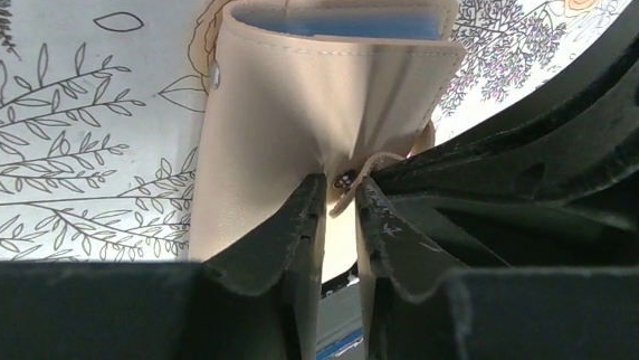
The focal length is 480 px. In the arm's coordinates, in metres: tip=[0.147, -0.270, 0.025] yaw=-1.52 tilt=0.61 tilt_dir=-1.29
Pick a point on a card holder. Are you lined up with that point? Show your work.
Card holder: pixel (334, 67)
Spot straight below the gripper: (338, 184)
Error right in the picture ≈ -0.001 m
Error up in the picture ≈ 0.045 m
Picture right, in the arm's axes = (cos(yaw), sin(yaw)) = (cos(-1.52), sin(-1.52)) = (0.051, -0.999)
Picture up, in the arm's axes = (-sin(yaw), cos(yaw)) = (0.999, 0.051)
Move = error right × picture right + error up × picture up = -0.001 × (0.051, -0.999) + 0.045 × (0.999, 0.051) = (0.045, 0.003) m
Goal = tip + move = (0.147, -0.270) + (0.045, 0.003) = (0.192, -0.267) m
Length of the move = √(0.045² + 0.003²) = 0.045 m
Lined up (within 0.02 m)? 0.045 ≥ 0.02, so no
